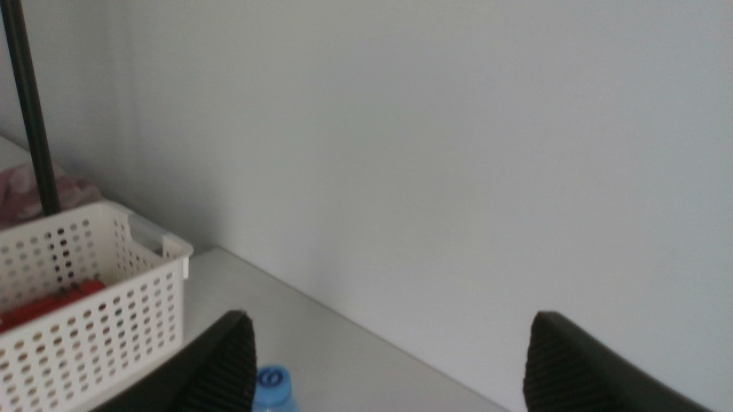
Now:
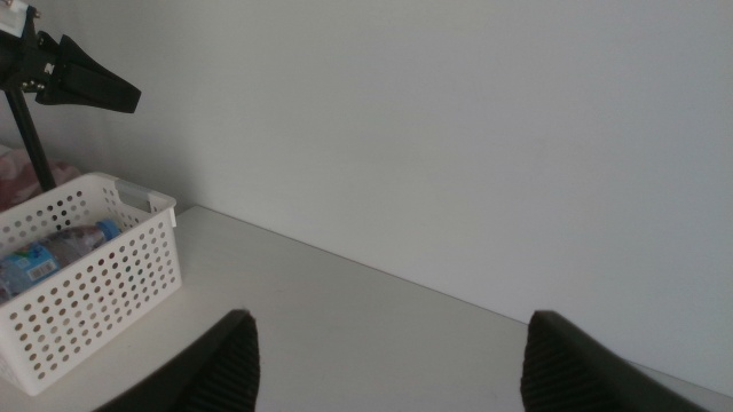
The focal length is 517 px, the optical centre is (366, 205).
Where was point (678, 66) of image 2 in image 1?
out of view
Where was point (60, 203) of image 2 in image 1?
[61, 230]
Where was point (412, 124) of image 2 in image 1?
[492, 197]
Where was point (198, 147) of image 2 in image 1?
[230, 184]
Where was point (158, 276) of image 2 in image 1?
[157, 332]
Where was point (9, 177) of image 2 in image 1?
[20, 190]
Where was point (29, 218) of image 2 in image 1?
[22, 243]
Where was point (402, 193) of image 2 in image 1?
[464, 278]
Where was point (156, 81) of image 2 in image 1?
[195, 106]
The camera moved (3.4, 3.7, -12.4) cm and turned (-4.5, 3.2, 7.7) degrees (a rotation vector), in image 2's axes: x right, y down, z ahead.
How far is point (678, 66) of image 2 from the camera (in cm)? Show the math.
In image 1: out of view, so can't triangulate
Estimated depth ≈ 47.3 cm
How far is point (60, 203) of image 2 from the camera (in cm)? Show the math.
In image 1: (61, 230)
Lens distortion: small
Corrected for the turn = (61, 230) rotated by (4.5, -3.2, -7.7) degrees = (26, 234)
Disparity in x = 26 − 60 = -34 px
Pixels from centre = 26 − 366 = -340 px
Depth = (focal length × move right − pixels from centre × move ahead) ÷ disparity = (517 × 3.4 − (-340) × (-12.4)) ÷ (-34) = (1757.8 − 4216) ÷ (-34) = -2458.2 ÷ (-34) = 72.3 cm
